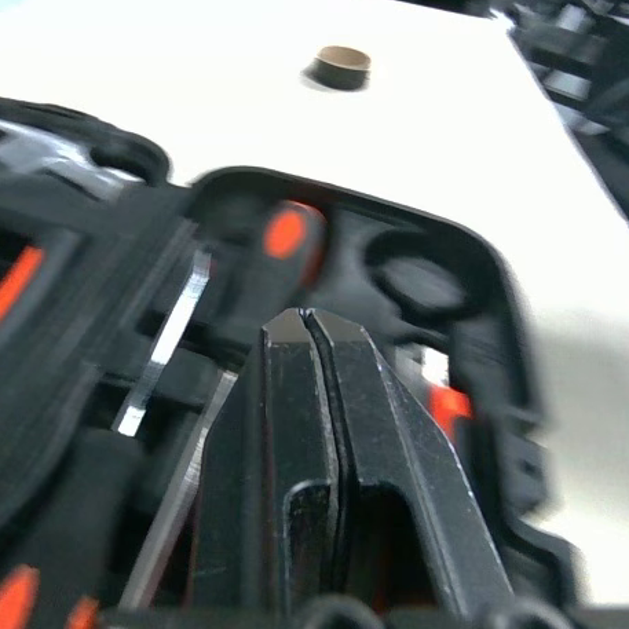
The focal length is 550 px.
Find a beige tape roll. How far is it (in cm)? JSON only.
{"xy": [337, 66], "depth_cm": 39.4}
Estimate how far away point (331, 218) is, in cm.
23.1
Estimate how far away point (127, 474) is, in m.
0.135
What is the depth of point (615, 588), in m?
0.154
